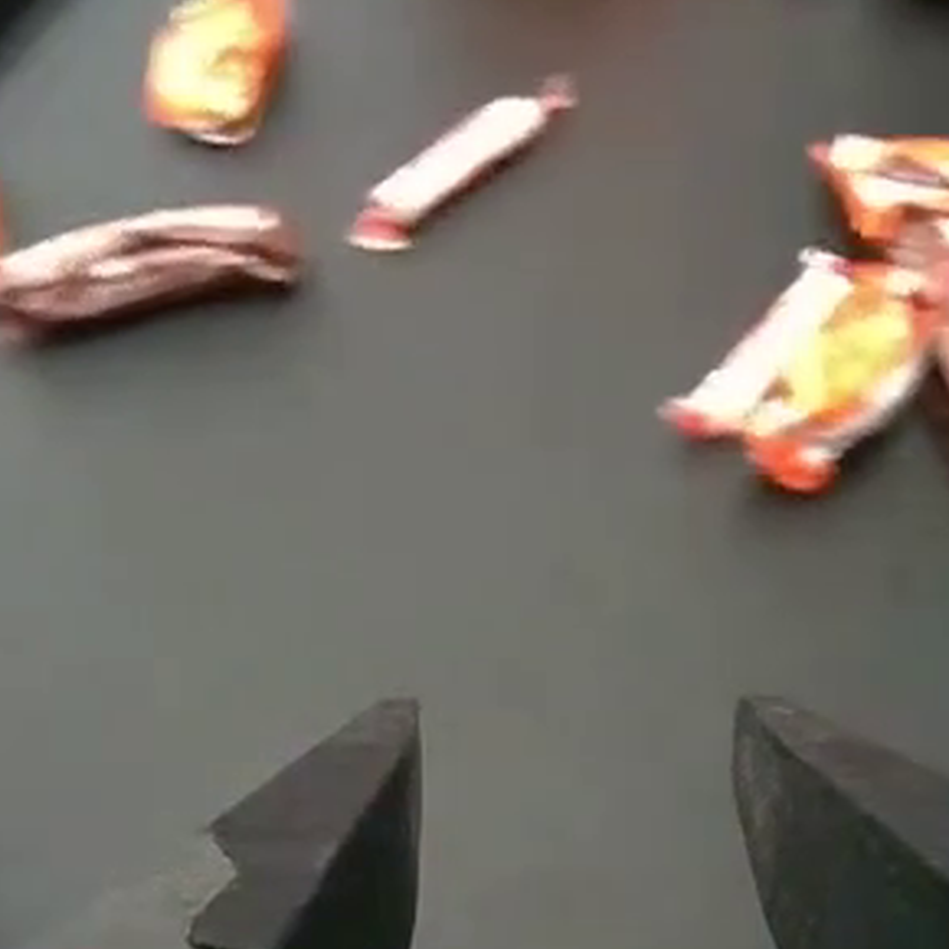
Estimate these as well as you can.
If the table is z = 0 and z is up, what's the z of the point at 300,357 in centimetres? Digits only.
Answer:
0.0
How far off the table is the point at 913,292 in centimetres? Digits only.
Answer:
2.0
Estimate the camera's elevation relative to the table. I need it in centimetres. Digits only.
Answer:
24.8
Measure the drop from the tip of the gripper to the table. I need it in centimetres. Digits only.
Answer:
14.3
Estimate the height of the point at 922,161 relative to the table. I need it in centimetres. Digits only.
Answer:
1.9
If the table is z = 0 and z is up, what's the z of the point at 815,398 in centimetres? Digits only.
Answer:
2.0
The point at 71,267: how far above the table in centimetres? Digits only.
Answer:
2.1
